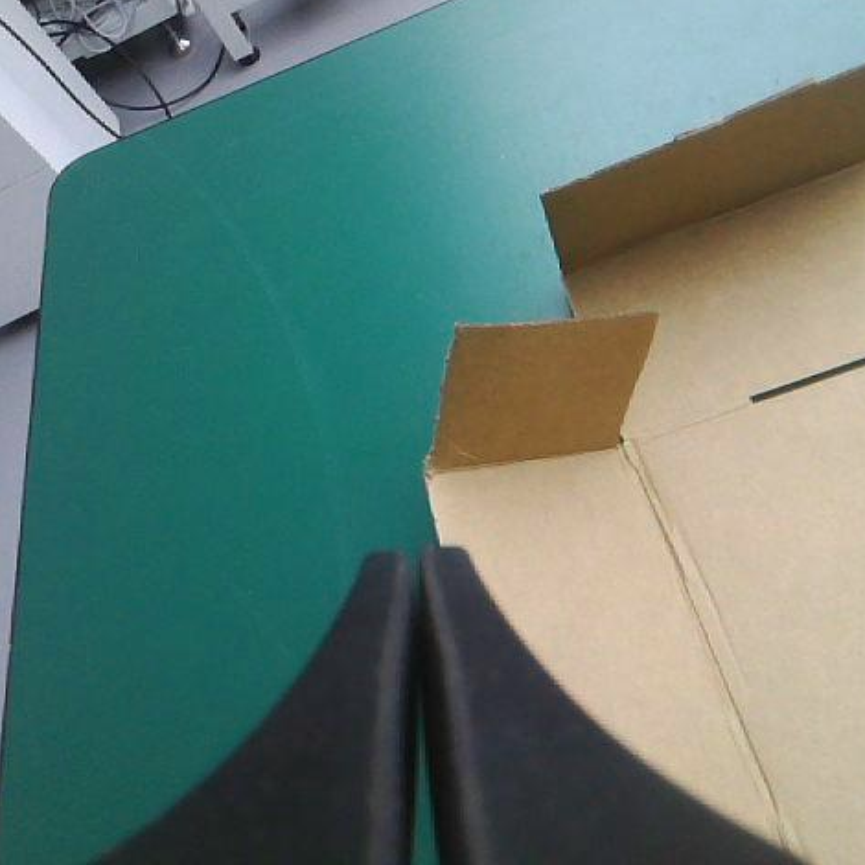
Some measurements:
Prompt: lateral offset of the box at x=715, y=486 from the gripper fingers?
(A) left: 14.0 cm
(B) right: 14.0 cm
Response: (B) right: 14.0 cm

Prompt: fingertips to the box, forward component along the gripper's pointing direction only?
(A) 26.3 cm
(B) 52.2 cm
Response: (A) 26.3 cm

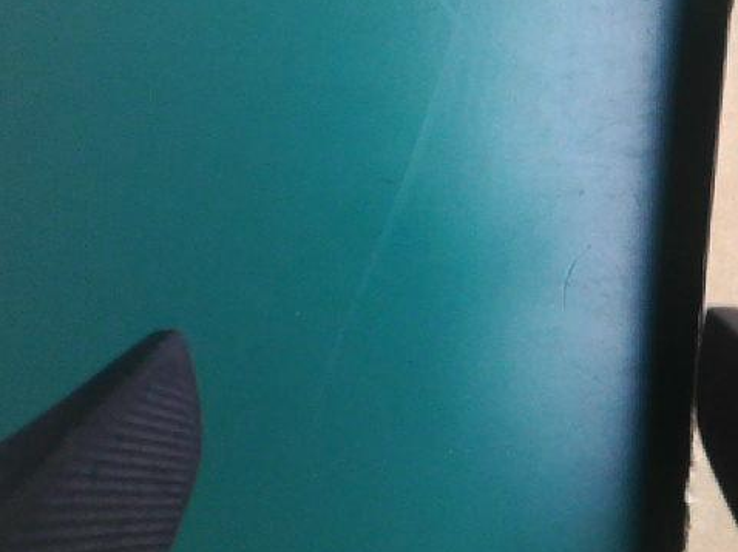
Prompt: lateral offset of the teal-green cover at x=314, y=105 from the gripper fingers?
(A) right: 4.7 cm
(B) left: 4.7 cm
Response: (B) left: 4.7 cm

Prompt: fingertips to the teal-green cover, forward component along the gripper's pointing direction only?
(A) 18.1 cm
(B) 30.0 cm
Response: (A) 18.1 cm

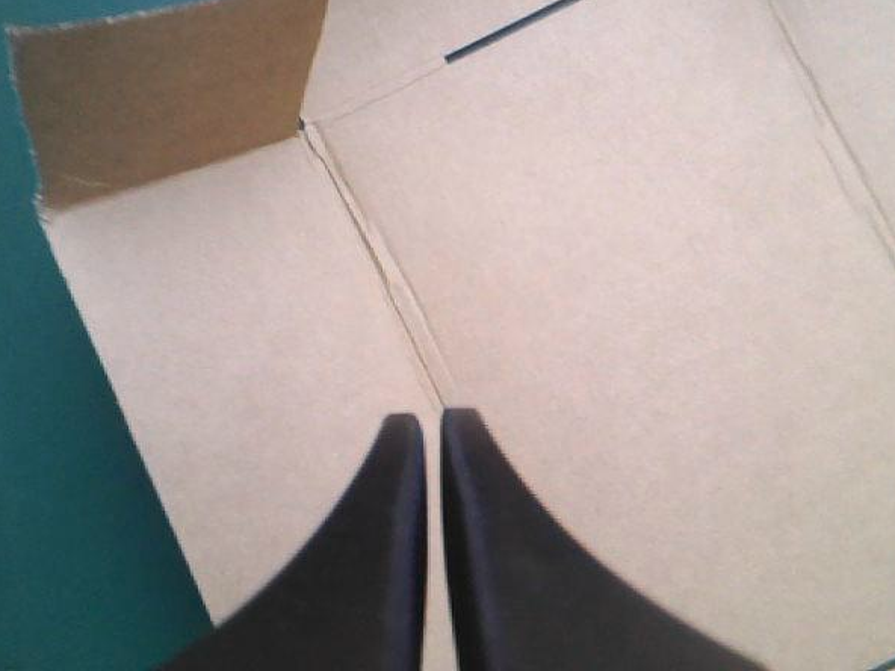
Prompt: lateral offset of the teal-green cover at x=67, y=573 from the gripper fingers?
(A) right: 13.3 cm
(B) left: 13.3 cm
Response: (B) left: 13.3 cm

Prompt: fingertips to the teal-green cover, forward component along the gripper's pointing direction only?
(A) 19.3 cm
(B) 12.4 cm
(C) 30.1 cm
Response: (B) 12.4 cm

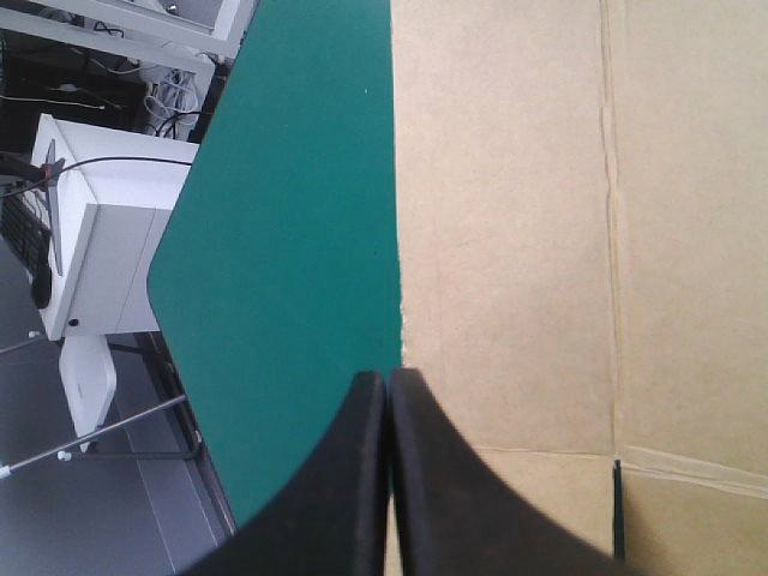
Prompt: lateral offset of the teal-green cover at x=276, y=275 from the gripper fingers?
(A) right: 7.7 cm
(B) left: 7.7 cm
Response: (B) left: 7.7 cm

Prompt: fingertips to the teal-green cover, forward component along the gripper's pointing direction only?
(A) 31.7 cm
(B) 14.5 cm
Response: (A) 31.7 cm

